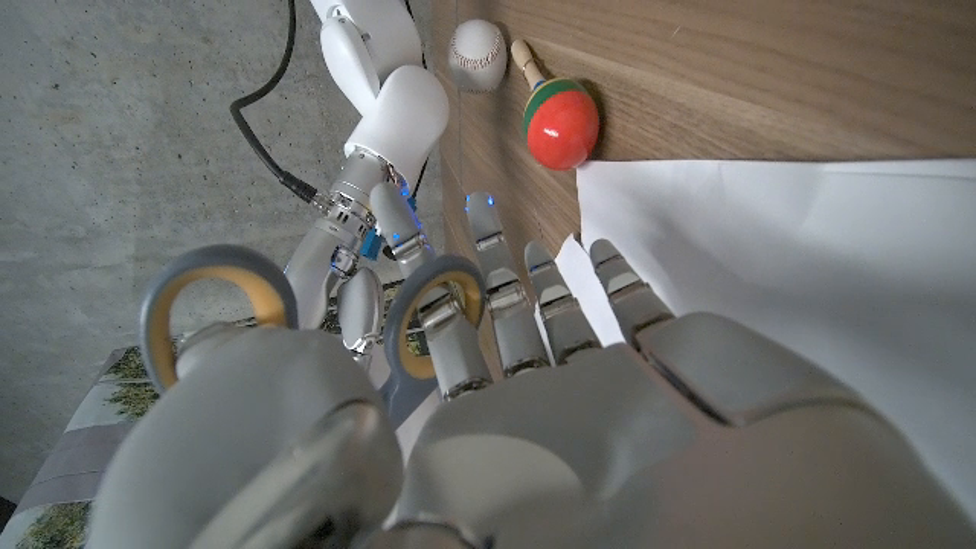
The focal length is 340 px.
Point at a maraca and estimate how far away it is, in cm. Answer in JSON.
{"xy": [560, 116], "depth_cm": 24.0}
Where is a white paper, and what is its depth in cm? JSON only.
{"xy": [821, 250], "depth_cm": 14.0}
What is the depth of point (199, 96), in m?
0.691
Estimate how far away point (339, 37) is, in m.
0.338
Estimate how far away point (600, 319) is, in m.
0.291
